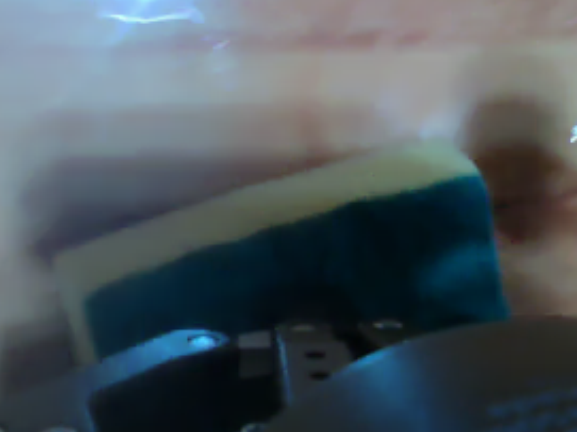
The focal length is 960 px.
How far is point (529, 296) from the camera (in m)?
0.251
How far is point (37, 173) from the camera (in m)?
0.243
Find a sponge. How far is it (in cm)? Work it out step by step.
Location: (356, 241)
Opposite edges: (62, 294), (493, 226)
Size in pixels = √((493 - 62)² + (294 - 226)²) = 436 px
Real size ≈ 9.4 cm
Distance from the camera = focal length × real size / size in pixels = 960 × 9.4 / 436 = 20.7 cm
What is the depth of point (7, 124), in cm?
24.2
